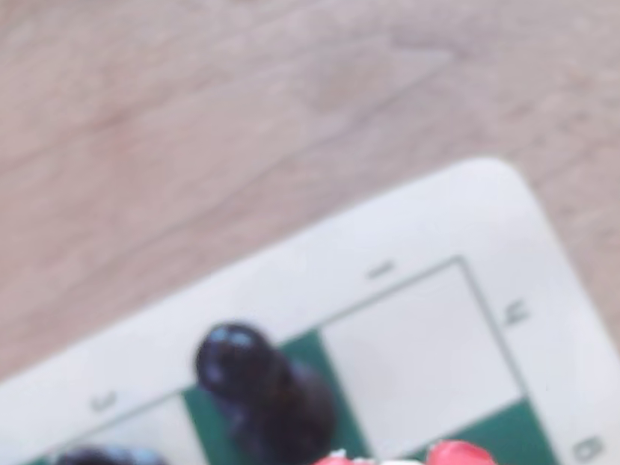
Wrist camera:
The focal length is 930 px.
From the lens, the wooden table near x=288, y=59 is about 255 millimeters away.
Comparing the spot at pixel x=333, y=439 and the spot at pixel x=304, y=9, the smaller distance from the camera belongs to the spot at pixel x=333, y=439.
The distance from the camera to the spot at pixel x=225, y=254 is 235 millimeters.
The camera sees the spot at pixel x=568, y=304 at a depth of 214 millimeters.
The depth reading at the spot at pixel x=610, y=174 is 226 millimeters.
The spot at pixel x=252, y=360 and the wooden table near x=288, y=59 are 115 millimeters apart.
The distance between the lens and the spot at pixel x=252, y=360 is 166 millimeters.
